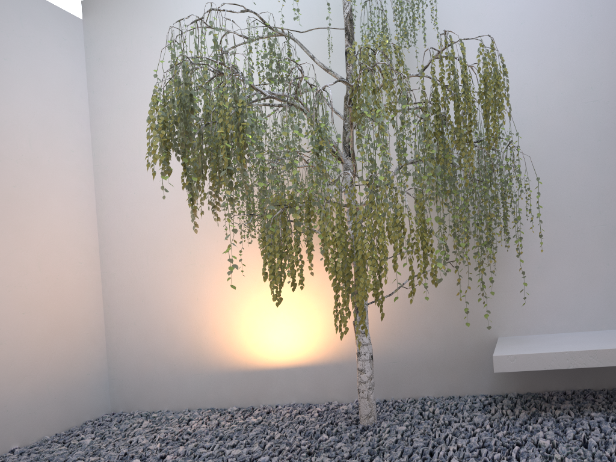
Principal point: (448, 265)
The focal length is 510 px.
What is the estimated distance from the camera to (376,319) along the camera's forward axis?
3.81m

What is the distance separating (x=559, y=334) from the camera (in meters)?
3.59

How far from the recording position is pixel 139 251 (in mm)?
4086

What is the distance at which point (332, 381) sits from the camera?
3.87 metres

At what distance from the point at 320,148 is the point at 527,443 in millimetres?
1868

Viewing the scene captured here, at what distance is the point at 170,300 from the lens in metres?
4.06

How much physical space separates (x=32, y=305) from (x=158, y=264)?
2.71 ft

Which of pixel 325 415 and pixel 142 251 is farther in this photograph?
pixel 142 251

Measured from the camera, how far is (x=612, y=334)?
3391 mm

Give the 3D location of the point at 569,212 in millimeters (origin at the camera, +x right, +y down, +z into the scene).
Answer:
(843, -374, 3597)

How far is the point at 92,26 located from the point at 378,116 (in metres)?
3.26

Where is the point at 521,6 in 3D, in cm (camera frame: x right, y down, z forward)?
(48, -185, 362)

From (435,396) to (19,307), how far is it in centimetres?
295

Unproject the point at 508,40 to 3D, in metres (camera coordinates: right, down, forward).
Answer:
(0.38, -1.62, 3.64)

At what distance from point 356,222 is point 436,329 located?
65.3 inches

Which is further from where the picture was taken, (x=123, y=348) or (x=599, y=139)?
(x=123, y=348)

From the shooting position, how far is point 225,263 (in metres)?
3.98

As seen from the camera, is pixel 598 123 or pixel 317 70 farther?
pixel 317 70

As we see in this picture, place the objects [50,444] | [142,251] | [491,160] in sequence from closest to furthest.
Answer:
[491,160] < [50,444] < [142,251]

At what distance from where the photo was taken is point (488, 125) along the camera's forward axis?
2806 millimetres

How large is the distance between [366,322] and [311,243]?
96 cm

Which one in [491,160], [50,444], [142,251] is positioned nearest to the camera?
[491,160]

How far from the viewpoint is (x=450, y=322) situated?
3.73 m
